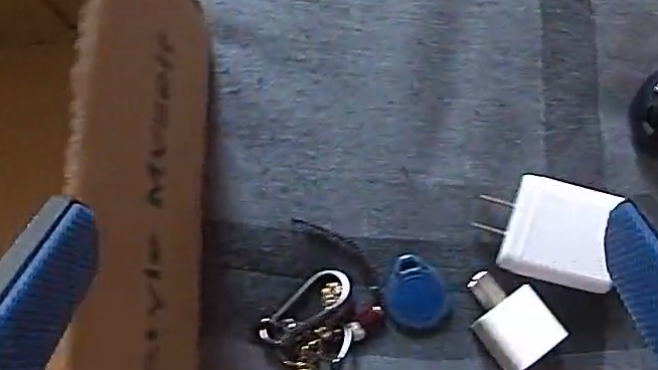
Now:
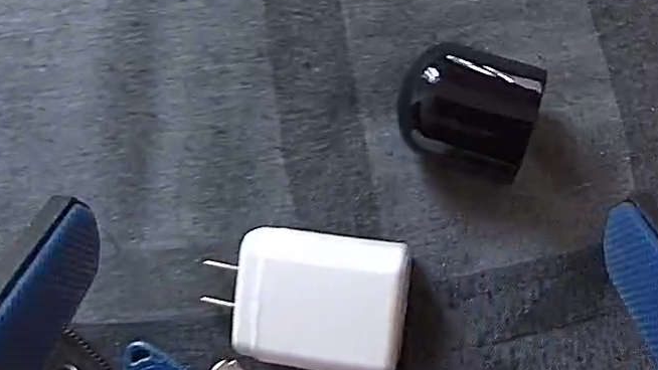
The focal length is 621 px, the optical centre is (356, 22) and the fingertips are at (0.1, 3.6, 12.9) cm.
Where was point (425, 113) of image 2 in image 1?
[654, 114]
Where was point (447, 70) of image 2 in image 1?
out of view
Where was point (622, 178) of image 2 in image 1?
out of view
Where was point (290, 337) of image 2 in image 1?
[550, 254]
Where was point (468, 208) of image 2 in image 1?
out of view
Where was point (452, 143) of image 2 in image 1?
out of view
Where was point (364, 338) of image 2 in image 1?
[600, 258]
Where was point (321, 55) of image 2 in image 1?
[578, 64]
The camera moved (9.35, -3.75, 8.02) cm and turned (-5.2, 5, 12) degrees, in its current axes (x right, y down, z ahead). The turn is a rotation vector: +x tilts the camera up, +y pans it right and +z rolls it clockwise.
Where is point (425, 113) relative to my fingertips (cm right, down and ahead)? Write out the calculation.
Same point in image 1: (654, 114)
Lens distortion: too large to triangulate
Depth by eye ≈ 18.2 cm
Right of the camera = (x − centre x) × depth / focal length = (425 − 356) × 18.2 / 621 = 2.0 cm
Down from the camera = (y − centre y) × depth / focal length = (113 − 22) × 18.2 / 621 = 2.7 cm
From the fingertips = (right, down, depth) − fingertips = (2.0, 2.7, 18.2) − (0.1, 3.6, 12.9) = (1.9, -0.9, 5.3) cm
Would closing now pinch that exact spot? no
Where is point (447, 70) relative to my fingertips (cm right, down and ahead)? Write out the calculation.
Same point in image 1: out of view, so can't triangulate
Depth by eye ≈ 18.2 cm
Right of the camera = (x − centre x) × depth / focal length = (447 − 356) × 18.2 / 621 = 2.7 cm
Down from the camera = (y − centre y) × depth / focal length = (70 − 22) × 18.2 / 621 = 1.4 cm
From the fingertips = (right, down, depth) − fingertips = (2.7, 1.4, 18.2) − (0.1, 3.6, 12.9) = (2.6, -2.2, 5.3) cm
Would closing now pinch that exact spot? no
